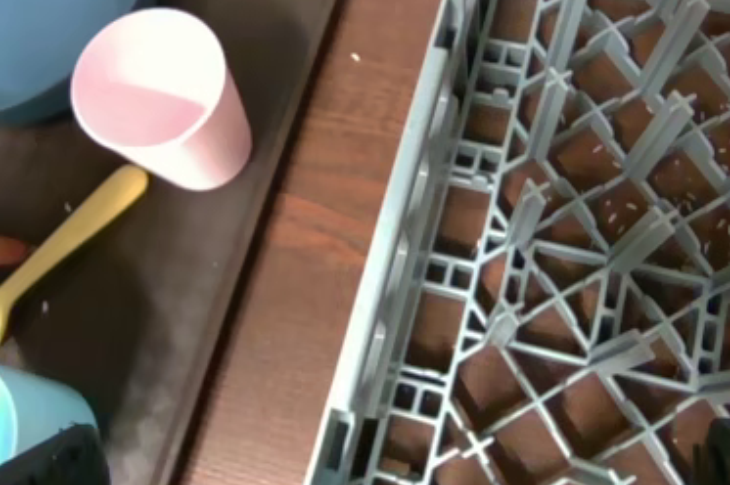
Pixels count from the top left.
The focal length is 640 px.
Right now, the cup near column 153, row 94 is 29.6 centimetres from the gripper tips.
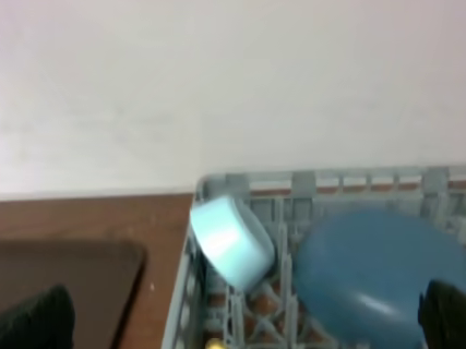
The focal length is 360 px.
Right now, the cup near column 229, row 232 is 28.1 centimetres from the gripper tips.
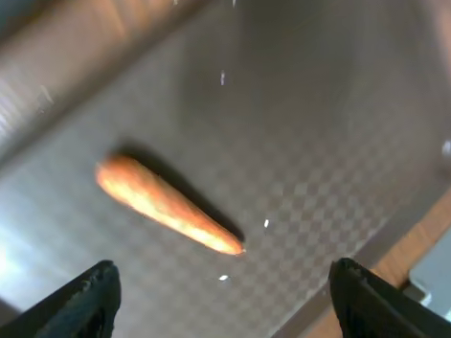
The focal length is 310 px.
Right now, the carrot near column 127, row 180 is 12.4 centimetres from the gripper tips.
